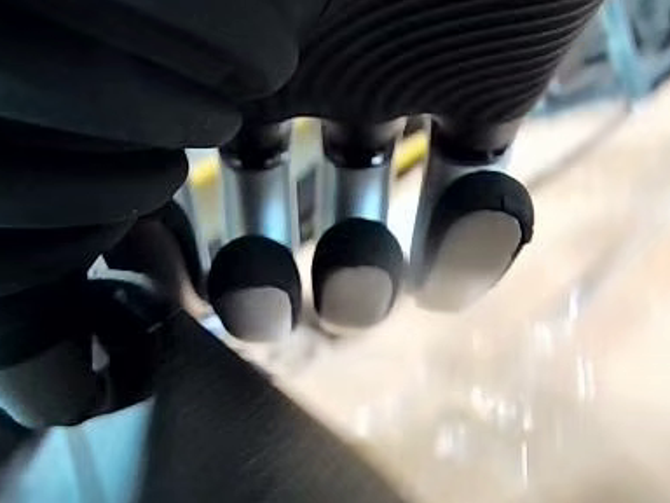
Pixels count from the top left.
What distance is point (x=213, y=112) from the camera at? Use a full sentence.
The distance between the lens and point (x=213, y=112) is 2.7 in.
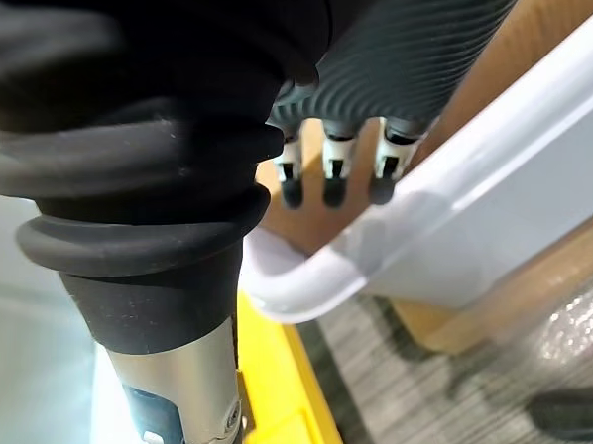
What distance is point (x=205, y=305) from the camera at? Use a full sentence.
The distance between the lens and point (x=205, y=305) is 2.9 in.
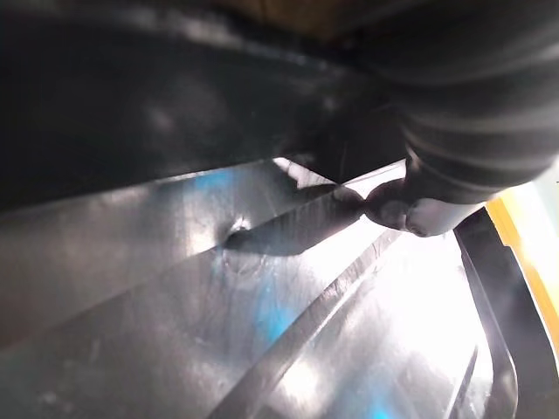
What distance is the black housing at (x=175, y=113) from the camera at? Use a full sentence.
The distance between the lens and the black housing at (x=175, y=113) is 2.2 in.
